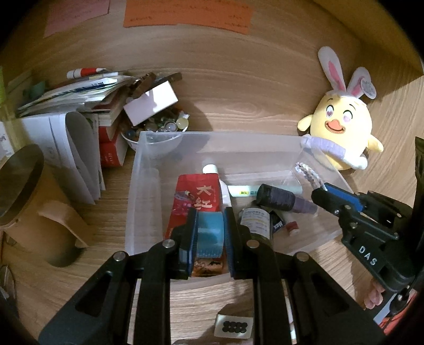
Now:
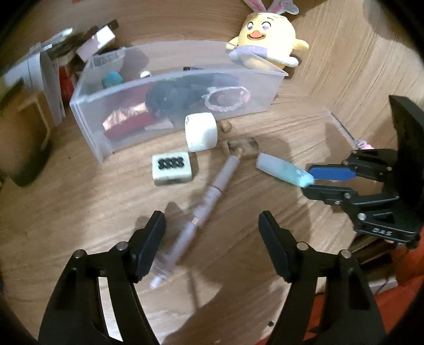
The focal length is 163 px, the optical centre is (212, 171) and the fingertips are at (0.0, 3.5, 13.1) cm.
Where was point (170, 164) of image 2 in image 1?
[234, 329]
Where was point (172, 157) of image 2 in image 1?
[237, 322]
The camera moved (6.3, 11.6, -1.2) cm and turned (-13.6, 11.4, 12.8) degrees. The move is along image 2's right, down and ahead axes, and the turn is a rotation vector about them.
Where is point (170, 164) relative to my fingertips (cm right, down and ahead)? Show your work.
In image 1: (234, 329)
Lens distortion: too large to triangulate
Estimated depth ≈ 14.0 cm
Right of the camera = (x − centre x) × depth / focal length = (170 − 212) × 14.0 / 163 = -3.6 cm
Down from the camera = (y − centre y) × depth / focal length = (164 − 171) × 14.0 / 163 = -0.6 cm
From the fingertips = (right, down, depth) − fingertips = (-3.6, -0.6, 14.0) − (0.0, 3.5, 13.1) = (-3.6, -4.1, 0.9) cm
Would closing now pinch that exact spot? no
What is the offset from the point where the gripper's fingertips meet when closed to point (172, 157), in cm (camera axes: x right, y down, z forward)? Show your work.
In image 1: (237, 322)
Lens distortion: too large to triangulate
Estimated depth ≈ 14.5 cm
Right of the camera = (x − centre x) × depth / focal length = (172 − 212) × 14.5 / 163 = -3.6 cm
Down from the camera = (y − centre y) × depth / focal length = (157 − 171) × 14.5 / 163 = -1.2 cm
From the fingertips = (right, down, depth) − fingertips = (-3.6, -1.2, 14.5) − (0.0, 3.5, 13.1) = (-3.6, -4.7, 1.4) cm
Would closing now pinch that exact spot? no
